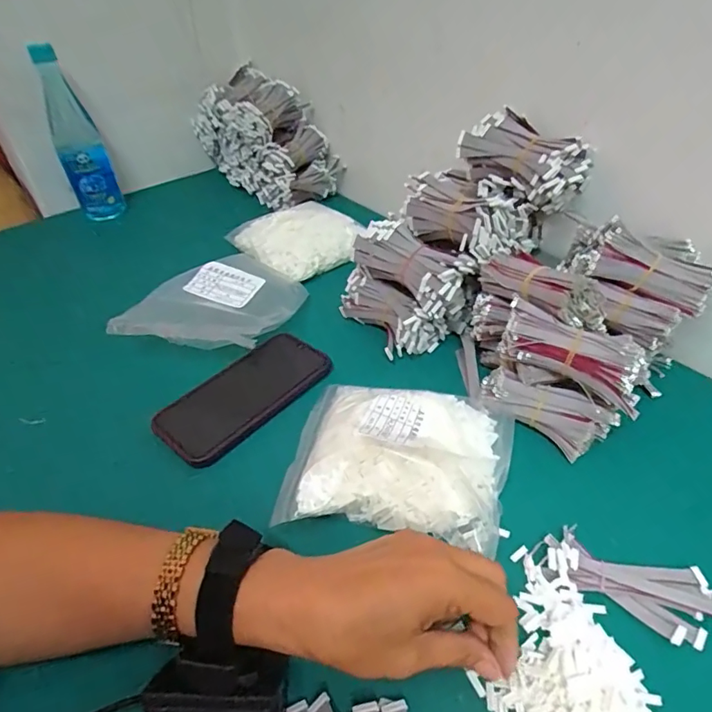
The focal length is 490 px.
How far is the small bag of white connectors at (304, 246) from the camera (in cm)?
64.9
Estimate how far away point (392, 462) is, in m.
0.350
